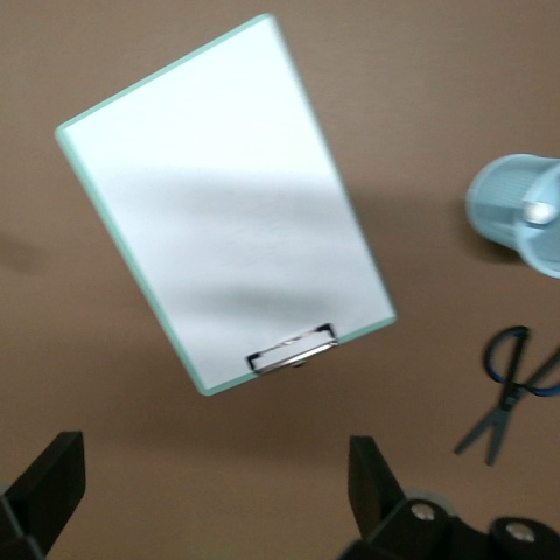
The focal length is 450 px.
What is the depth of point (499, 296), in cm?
44.4
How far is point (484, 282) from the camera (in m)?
0.441
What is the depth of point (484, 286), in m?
0.442
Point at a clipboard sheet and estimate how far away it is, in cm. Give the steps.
Pixel: (204, 166)
Edges: (161, 70), (294, 336)
Size in pixels = sqrt((294 - 161)**2 + (336 - 70)**2) = 297 px
True size ~ 28.2 cm
Distance = focal length * true size / size in pixels = 450 * 28.2 / 297 = 42.7 cm
